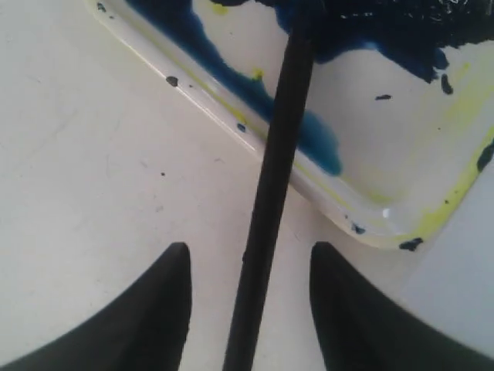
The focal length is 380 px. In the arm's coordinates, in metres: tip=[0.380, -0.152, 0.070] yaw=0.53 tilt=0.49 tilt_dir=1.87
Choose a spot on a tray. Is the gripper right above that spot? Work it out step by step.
Tray: pixel (397, 135)
Spot straight below the gripper: (236, 253)
Error right in the image ≈ 0.074 m
Error up in the image ≈ 0.053 m
Image right, in the arm's axes = (cos(yaw), sin(yaw)) = (cos(0.53), sin(0.53)) = (0.863, 0.506)
Image up, in the arm's axes = (-sin(yaw), cos(yaw)) = (-0.506, 0.863)
Move = error right × image right + error up × image up = 0.074 × (0.863, 0.506) + 0.053 × (-0.506, 0.863) = (0.037, 0.083) m
Goal = tip + move = (0.380, -0.152) + (0.037, 0.083) = (0.417, -0.069) m
Length of the move = √(0.037² + 0.083²) = 0.091 m
Lined up (within 0.02 m)? 0.091 ≥ 0.02, so no
